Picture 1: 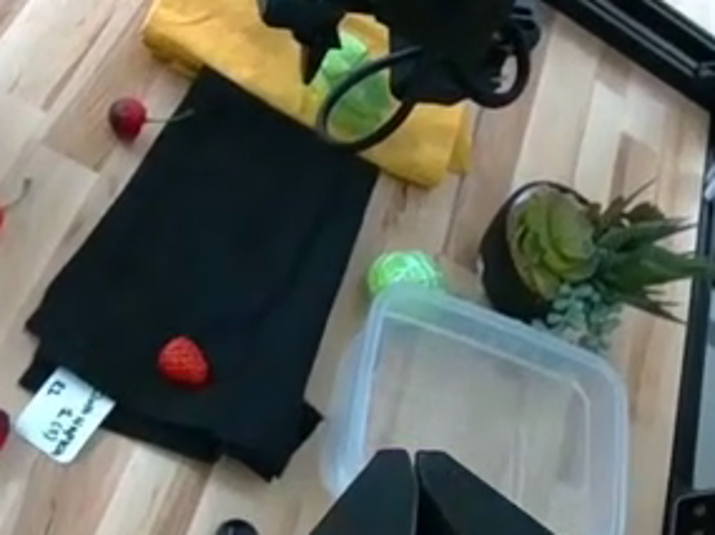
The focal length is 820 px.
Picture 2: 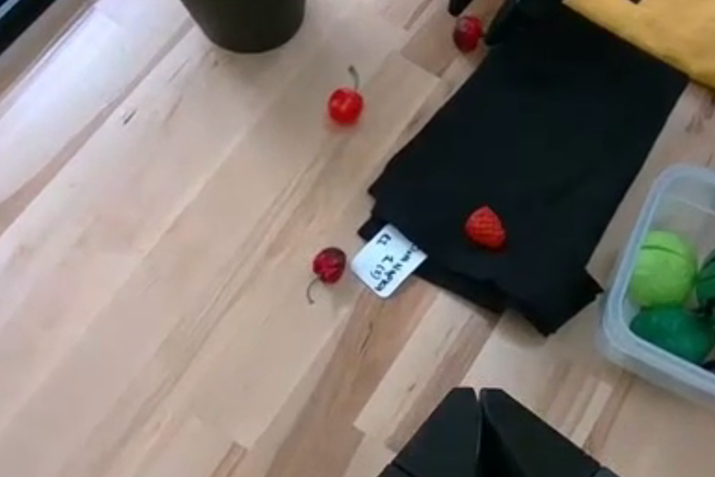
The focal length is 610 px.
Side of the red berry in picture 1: left.
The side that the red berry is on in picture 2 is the right.
